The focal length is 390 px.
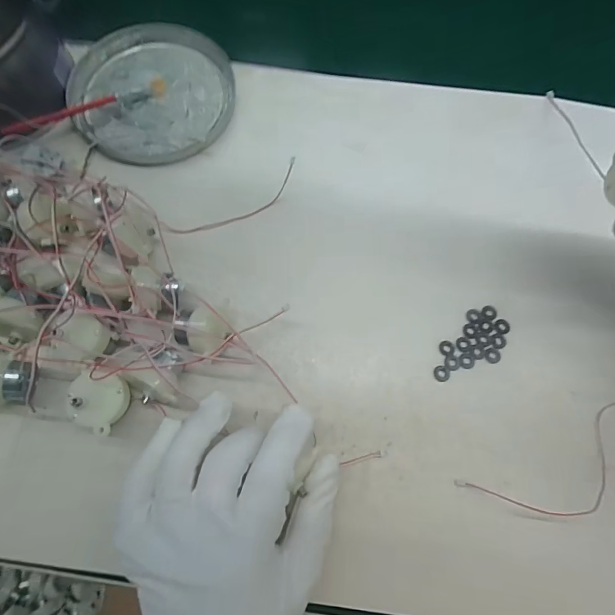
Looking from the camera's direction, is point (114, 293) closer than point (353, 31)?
Yes

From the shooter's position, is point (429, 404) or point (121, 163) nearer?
point (429, 404)

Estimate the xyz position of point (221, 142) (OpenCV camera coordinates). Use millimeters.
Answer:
(-70, -133, 313)

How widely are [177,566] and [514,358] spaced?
23.7 cm

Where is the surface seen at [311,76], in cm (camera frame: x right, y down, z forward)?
(0.3, -19.9, 33.4)

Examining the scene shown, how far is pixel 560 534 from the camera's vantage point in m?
0.232

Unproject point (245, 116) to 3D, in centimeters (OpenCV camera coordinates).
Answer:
(-5.1, -15.7, 31.8)

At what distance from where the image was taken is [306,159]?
1.013 ft

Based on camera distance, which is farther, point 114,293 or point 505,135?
point 505,135

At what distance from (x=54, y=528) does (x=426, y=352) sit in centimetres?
26.6

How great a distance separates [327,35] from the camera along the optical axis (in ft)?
2.921

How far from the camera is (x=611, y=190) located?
8.30 inches

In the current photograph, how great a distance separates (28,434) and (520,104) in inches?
17.51

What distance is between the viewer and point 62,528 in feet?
0.808

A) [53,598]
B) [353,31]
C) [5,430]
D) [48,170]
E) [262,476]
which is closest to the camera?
[262,476]

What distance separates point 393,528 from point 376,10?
3.340ft

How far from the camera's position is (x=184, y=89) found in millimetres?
329

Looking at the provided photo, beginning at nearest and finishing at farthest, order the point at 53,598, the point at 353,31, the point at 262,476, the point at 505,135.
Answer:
the point at 262,476 < the point at 505,135 < the point at 53,598 < the point at 353,31

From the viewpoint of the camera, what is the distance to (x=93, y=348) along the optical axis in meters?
0.234

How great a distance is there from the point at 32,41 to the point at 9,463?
292 millimetres

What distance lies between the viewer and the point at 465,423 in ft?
0.820

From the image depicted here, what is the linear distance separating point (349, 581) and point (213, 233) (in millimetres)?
238

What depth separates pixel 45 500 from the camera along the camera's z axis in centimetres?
24.6
